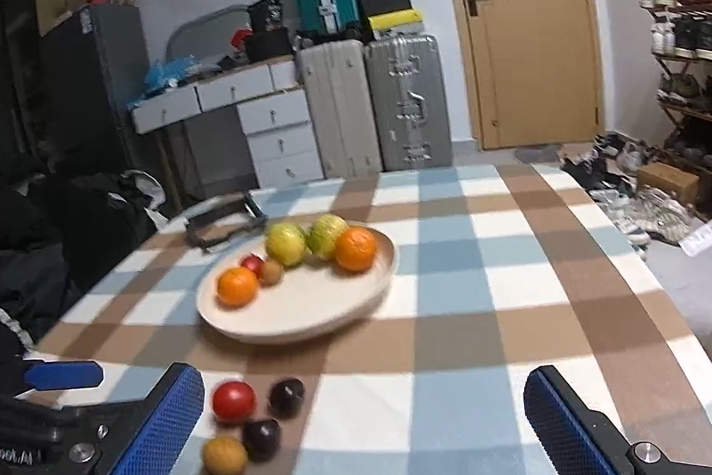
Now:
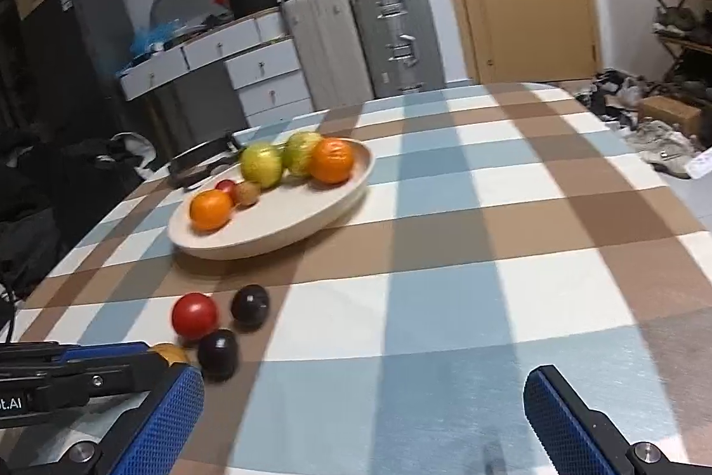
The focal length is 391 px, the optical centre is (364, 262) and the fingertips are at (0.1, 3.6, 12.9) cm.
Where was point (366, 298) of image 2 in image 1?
[393, 397]
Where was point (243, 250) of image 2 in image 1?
[275, 338]
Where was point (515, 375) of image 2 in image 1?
[522, 471]
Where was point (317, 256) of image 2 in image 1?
[344, 348]
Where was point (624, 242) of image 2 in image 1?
[621, 349]
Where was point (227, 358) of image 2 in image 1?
[270, 445]
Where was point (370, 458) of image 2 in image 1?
out of view
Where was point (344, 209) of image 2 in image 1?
[368, 304]
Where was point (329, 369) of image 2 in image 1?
[362, 459]
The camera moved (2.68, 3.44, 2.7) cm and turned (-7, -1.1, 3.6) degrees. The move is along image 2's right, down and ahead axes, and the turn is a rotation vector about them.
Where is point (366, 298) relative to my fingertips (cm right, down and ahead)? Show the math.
Same point in image 1: (393, 397)
Lens distortion: too large to triangulate
Depth ≈ 22.6 cm
Right of the camera = (x - centre x) · depth / focal length = (366 - 364) · 22.6 / 391 = 0.1 cm
Down from the camera = (y - centre y) · depth / focal length = (298 - 262) · 22.6 / 391 = 2.1 cm
From the fingertips = (right, down, depth) - fingertips = (0.1, 2.1, 22.6) - (0.1, 3.6, 12.9) = (0.0, -1.5, 9.7) cm
Between the fingers? no
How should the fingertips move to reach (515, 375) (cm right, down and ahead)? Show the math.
Same point in image 1: (522, 471)
Lens distortion: too large to triangulate
Depth ≈ 16.0 cm
Right of the camera ≈ 6.7 cm
Down from the camera ≈ 5.0 cm
From the fingertips = (right, down, depth) - fingertips = (6.7, 5.0, 16.0) - (0.1, 3.6, 12.9) = (6.6, 1.4, 3.1) cm
Between the fingers? no
